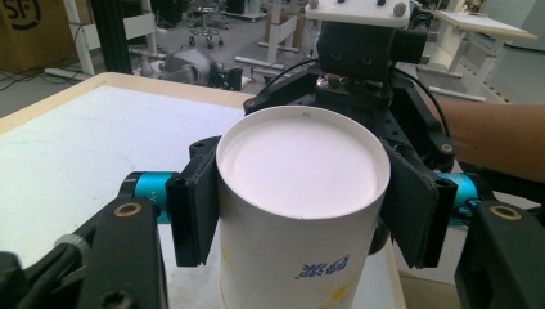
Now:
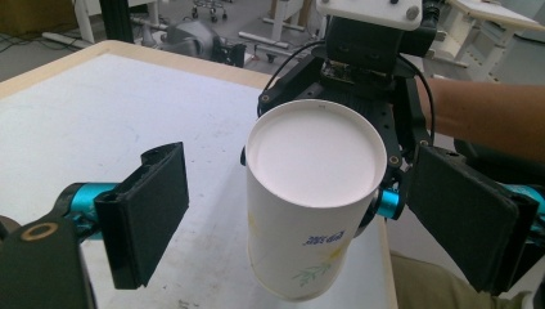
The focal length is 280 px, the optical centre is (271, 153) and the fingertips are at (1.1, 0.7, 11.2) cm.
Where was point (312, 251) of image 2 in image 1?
[309, 288]
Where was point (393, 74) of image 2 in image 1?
[391, 85]
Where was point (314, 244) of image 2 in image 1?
[310, 276]
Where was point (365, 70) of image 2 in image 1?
[360, 81]
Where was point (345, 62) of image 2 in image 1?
[339, 74]
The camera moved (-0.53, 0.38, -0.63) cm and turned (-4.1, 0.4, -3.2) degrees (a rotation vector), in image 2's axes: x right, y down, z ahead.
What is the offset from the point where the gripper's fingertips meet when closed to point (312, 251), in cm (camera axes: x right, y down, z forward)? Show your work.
In image 1: (309, 288)
Lens distortion: small
Without the rotation = (309, 288) rotated by (4.1, -0.4, 3.2) degrees = (299, 266)
Parallax in y = 266 - 251 = 15 px
Pixels from centre = 266 - 153 = 113 px
Depth = (focal length * move down - pixels from centre * move ahead) / parallax = (280 * 0.38 - 113 * (-0.63)) / 15 = (106.4 - (-71.19)) / 15 = 177.59 / 15 = 11.8 cm
Right of the camera = (x - centre x) * depth / focal length = (312 - 271) * 11.8 / 280 = 1.7 cm
Down from the camera = (y - centre y) * depth / focal length = (251 - 153) * 11.8 / 280 = 4.1 cm
Offset = (right, down, depth) - fingertips = (1.7, 4.1, 11.8) - (1.1, 0.7, 11.2) = (0.6, 3.4, 0.6) cm
Would closing now pinch that exact spot? no
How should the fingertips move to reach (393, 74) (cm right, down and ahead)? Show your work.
In image 1: (391, 85)
Lens distortion: small
Without the rotation = (391, 85) rotated by (4.1, -0.4, 3.2) degrees = (395, 71)
Parallax in y = 71 - 74 = -3 px, too small to triangulate
Depth ~ 18.6 cm
Right of the camera = (x - centre x) * depth / focal length = (393 - 271) * 18.6 / 280 = 8.1 cm
Down from the camera = (y - centre y) * depth / focal length = (74 - 153) * 18.6 / 280 = -5.2 cm
Offset = (right, down, depth) - fingertips = (8.1, -5.2, 18.6) - (1.1, 0.7, 11.2) = (7.0, -5.9, 7.4) cm
Would closing now pinch that exact spot? no
